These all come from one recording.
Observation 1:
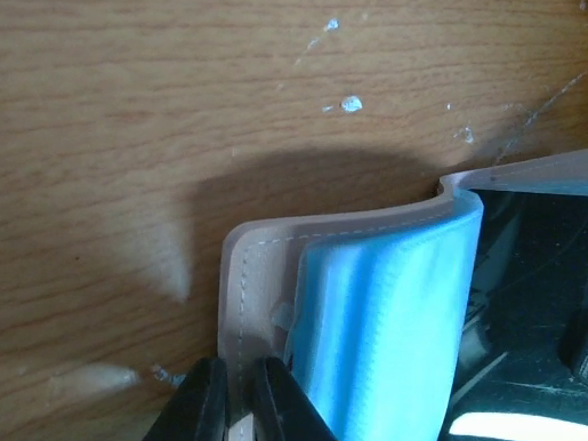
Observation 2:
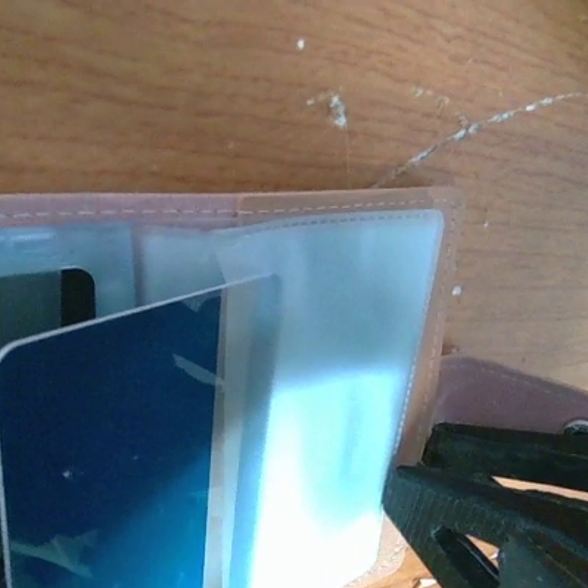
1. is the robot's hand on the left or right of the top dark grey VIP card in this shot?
right
